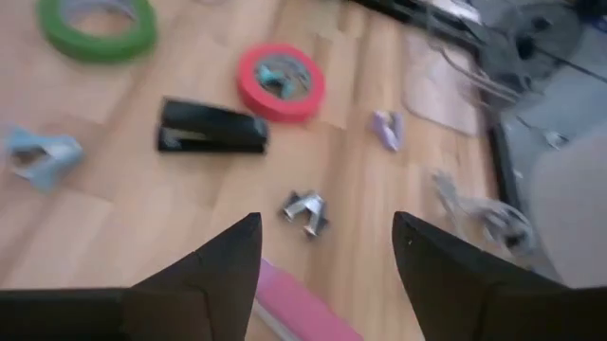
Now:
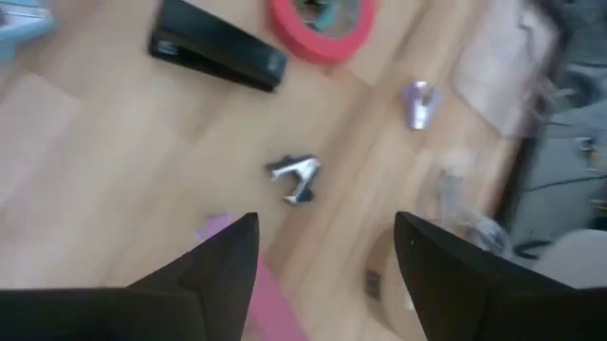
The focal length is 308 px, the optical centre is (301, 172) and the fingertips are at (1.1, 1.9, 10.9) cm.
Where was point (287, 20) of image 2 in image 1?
[259, 96]
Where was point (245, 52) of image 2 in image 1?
[235, 123]
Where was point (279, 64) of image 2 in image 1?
[263, 127]
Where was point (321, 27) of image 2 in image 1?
[286, 96]
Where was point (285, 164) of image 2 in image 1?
[294, 201]
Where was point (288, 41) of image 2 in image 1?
[264, 111]
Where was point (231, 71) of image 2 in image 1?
[226, 145]
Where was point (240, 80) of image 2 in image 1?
[235, 149]
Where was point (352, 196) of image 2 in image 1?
[364, 216]
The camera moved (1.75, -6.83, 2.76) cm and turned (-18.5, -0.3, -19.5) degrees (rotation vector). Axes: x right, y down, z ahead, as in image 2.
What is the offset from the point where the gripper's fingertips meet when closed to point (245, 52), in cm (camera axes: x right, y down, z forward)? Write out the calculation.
Same point in image 1: (235, 123)
Lens distortion: small
Corrected for the turn = (235, 123) rotated by (18.5, 0.3, 19.5) degrees = (269, -9)
Parallax in y = -9 − 52 = -61 px
Pixels from centre = -9 − 172 = -181 px
Depth = (focal length × move down − pixels from centre × move ahead) ÷ parallax = (308 × (-6.83) − (-181) × 2.76) ÷ (-61) = (-2103.64 − (-499.56)) ÷ (-61) = -1604.08 ÷ (-61) = 26.3 cm
Right of the camera = (x − centre x) × depth ÷ focal length = (245 − 301) × 26.3 ÷ 308 = -4.8 cm
Down from the camera = (y − centre y) × depth ÷ focal length = (52 − 172) × 26.3 ÷ 308 = -10.2 cm
Offset = (right, down, depth) − fingertips = (-4.8, -10.2, 26.3) − (1.1, 1.9, 10.9) = (-5.9, -12.1, 15.4) cm
Is that point where the fingertips would close? no
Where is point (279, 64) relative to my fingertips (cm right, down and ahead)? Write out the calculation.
Same point in image 1: (263, 127)
Lens distortion: small
Corrected for the turn = (263, 127) rotated by (18.5, 0.3, 19.5) degrees = (298, 7)
Parallax in y = 7 − 64 = -57 px
Pixels from centre = 7 − 172 = -165 px
Depth = (focal length × move down − pixels from centre × move ahead) ÷ parallax = (308 × (-6.83) − (-165) × 2.76) ÷ (-57) = (-2103.64 − (-455.4)) ÷ (-57) = -1648.24 ÷ (-57) = 28.9 cm
Right of the camera = (x − centre x) × depth ÷ focal length = (279 − 301) × 28.9 ÷ 308 = -2.1 cm
Down from the camera = (y − centre y) × depth ÷ focal length = (64 − 172) × 28.9 ÷ 308 = -10.1 cm
Offset = (right, down, depth) − fingertips = (-2.1, -10.1, 28.9) − (1.1, 1.9, 10.9) = (-3.2, -12.0, 18.0) cm
Is that point where the fingertips would close? no
